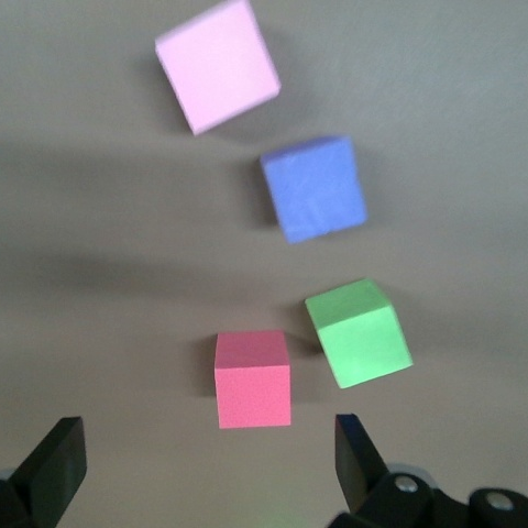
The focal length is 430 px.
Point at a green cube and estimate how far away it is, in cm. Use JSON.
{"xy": [354, 318], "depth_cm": 32.2}
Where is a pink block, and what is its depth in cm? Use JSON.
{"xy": [216, 59], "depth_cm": 26.3}
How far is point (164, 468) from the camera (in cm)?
44.6
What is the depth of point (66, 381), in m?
0.411
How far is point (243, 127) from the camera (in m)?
0.332
